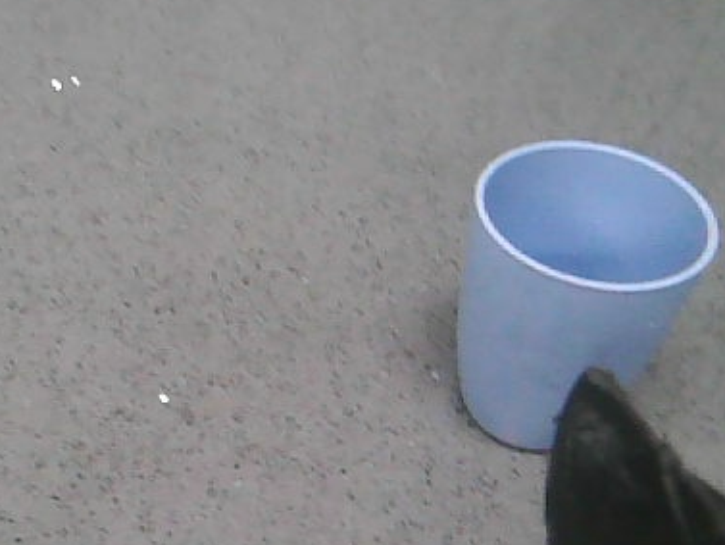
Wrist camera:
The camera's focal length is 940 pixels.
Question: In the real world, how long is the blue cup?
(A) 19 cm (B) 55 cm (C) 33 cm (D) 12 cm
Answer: D

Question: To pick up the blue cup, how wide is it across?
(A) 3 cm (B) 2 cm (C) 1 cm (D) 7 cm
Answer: D

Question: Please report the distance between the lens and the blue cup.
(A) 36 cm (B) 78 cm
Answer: A

